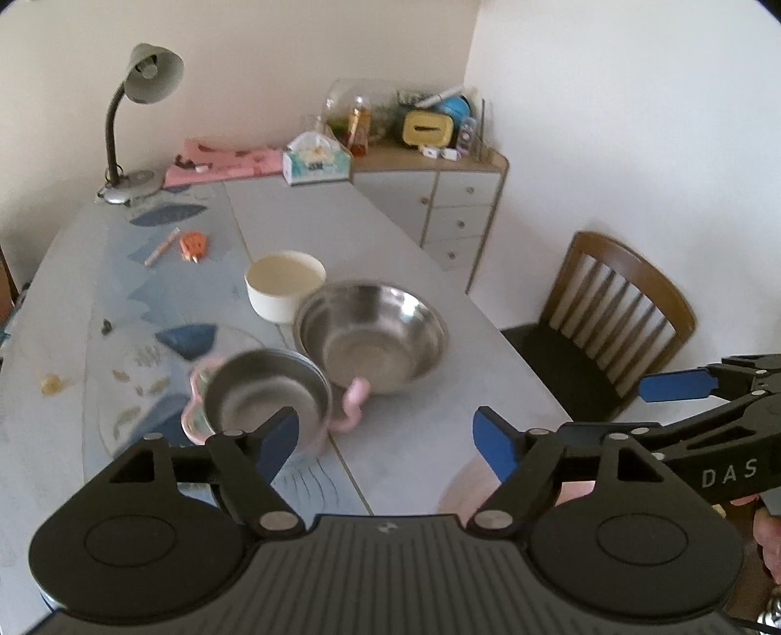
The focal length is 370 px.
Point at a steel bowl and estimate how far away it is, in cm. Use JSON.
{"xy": [373, 336], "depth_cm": 49.8}
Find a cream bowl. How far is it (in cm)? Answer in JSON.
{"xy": [284, 283], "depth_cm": 53.0}
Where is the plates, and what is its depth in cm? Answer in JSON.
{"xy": [464, 488], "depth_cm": 32.1}
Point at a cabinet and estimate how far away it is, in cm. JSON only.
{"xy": [439, 205], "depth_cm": 115.9}
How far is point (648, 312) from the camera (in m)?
0.841
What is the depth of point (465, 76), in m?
1.196
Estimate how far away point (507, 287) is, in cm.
136.3
